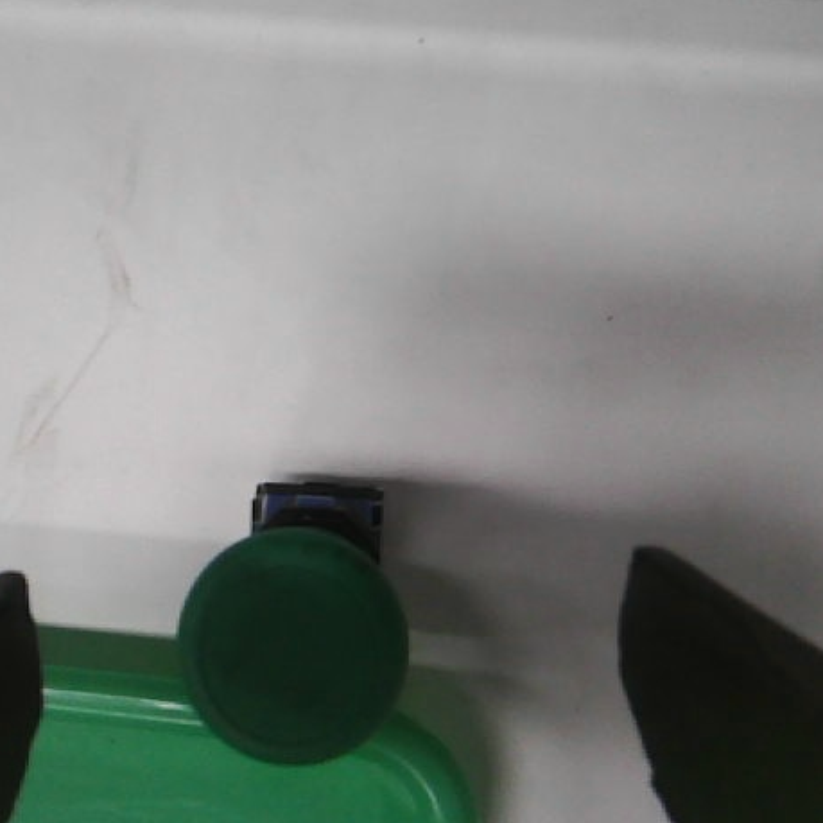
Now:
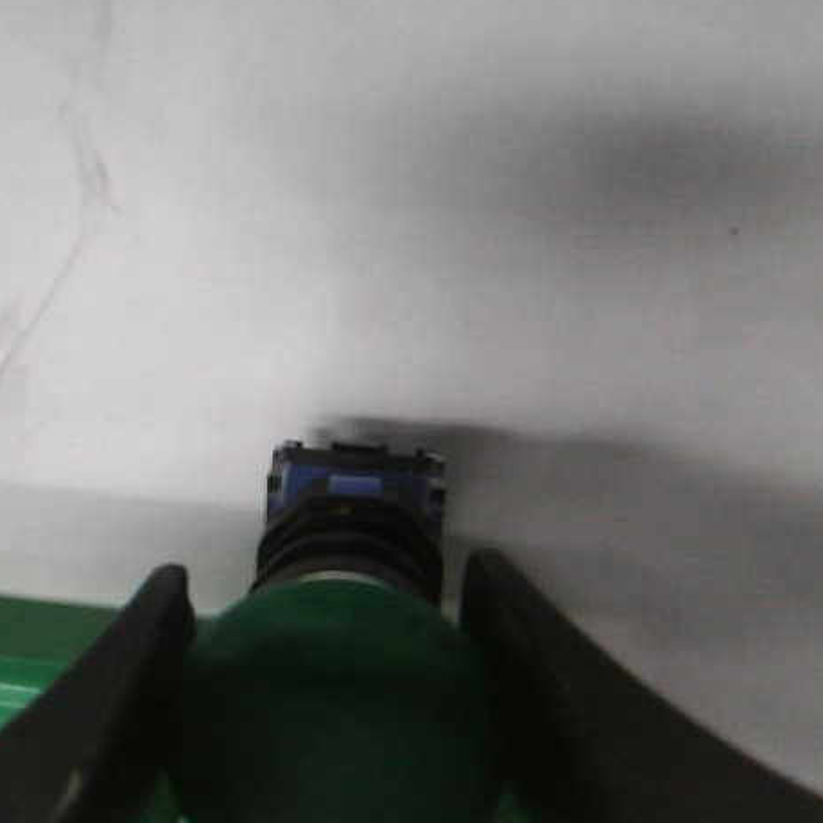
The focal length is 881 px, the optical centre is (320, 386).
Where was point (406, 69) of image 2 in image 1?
[357, 203]
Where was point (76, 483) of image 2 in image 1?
[93, 525]
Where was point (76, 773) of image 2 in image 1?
on the gripper
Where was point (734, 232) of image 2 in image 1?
[610, 324]
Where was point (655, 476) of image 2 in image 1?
[562, 517]
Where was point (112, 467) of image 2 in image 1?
[123, 511]
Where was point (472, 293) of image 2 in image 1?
[412, 370]
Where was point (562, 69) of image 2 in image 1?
[474, 204]
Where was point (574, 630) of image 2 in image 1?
on the gripper
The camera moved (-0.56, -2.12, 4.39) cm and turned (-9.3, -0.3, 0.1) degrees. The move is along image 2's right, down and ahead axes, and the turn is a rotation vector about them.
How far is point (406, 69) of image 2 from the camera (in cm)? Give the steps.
Same point in image 1: (357, 203)
Lens distortion: small
Without the rotation = (357, 203) rotated by (9.3, 0.3, -0.1) degrees = (363, 47)
Disparity in x = 363 - 406 = -43 px
Pixels from centre = 363 - 320 = 43 px
Depth = (focal length × move right - pixels from centre × move ahead) / disparity = (881 × (-0.56) - 43 × 4.39) / (-43) = (-493.36 - 188.77) / (-43) = -682.13 / (-43) = 15.9 cm
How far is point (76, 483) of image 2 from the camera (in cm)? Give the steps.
Same point in image 1: (93, 525)
Lens distortion: small
Without the rotation = (93, 525) rotated by (9.3, 0.3, -0.1) degrees = (101, 381)
Disparity in y = 381 - 483 = -102 px
Pixels from centre = 381 - 386 = -5 px
Depth = (focal length × move down - pixels from centre × move ahead) / disparity = (881 × (-2.12) - (-5) × 4.39) / (-102) = (-1867.72 - (-21.95)) / (-102) = -1845.77 / (-102) = 18.1 cm
